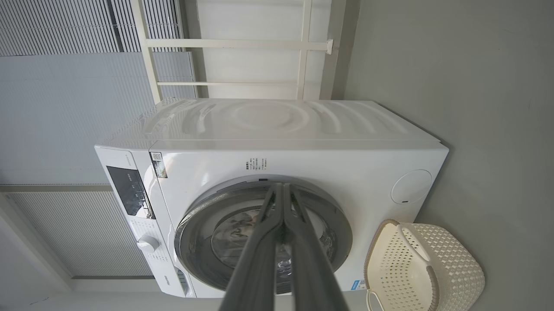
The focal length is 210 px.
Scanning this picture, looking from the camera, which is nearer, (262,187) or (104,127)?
(262,187)

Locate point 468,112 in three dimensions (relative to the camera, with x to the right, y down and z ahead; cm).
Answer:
(39.4, -9.0, 42.2)

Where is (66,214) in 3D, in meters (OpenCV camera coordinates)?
(-1.650, 0.464, 1.597)

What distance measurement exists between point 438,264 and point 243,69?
3.555 ft

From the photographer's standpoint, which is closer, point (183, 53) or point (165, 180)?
point (165, 180)

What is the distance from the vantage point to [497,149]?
0.37 metres

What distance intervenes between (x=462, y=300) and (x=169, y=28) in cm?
141.8

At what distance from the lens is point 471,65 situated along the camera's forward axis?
1.337 feet

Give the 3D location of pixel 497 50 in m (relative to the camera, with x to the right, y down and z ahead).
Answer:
(0.391, -0.186, 0.351)

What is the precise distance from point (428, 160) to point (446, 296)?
0.27 meters

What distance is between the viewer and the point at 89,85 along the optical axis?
117.7 centimetres

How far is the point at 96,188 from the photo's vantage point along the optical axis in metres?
1.50

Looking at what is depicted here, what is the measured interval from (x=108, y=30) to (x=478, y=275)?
1.67 metres

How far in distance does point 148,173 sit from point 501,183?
0.68 m

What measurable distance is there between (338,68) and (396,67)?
394 millimetres

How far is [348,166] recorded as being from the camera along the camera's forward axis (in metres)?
0.47

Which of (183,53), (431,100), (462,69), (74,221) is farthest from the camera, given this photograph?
(74,221)

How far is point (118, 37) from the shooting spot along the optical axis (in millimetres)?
1076

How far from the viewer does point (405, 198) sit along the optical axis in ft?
1.74

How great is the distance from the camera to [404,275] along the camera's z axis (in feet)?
1.96

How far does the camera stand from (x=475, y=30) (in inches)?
15.32

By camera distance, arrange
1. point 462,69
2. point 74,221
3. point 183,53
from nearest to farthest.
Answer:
point 462,69 < point 183,53 < point 74,221
